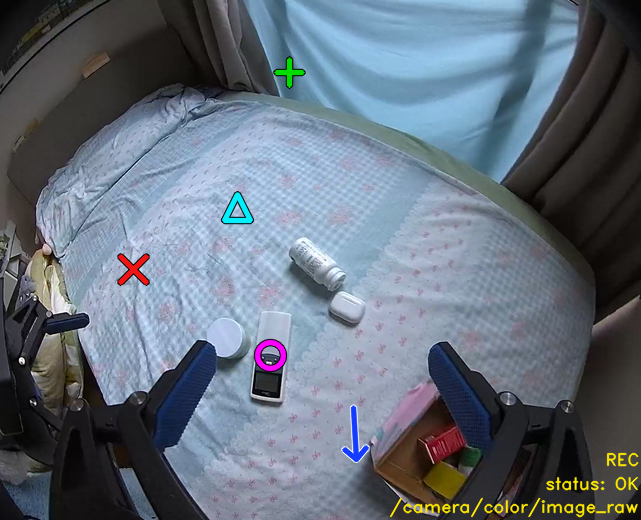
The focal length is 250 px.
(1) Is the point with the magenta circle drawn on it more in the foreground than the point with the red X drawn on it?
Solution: yes
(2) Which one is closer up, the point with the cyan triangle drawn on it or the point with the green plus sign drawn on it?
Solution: Should be the point with the cyan triangle drawn on it.
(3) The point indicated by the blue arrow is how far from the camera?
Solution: 0.309 m, roughly.
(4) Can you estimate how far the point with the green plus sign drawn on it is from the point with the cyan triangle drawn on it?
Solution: Looks like 0.819 m.
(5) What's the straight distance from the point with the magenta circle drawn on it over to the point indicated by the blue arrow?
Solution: About 0.228 m, straight-line.
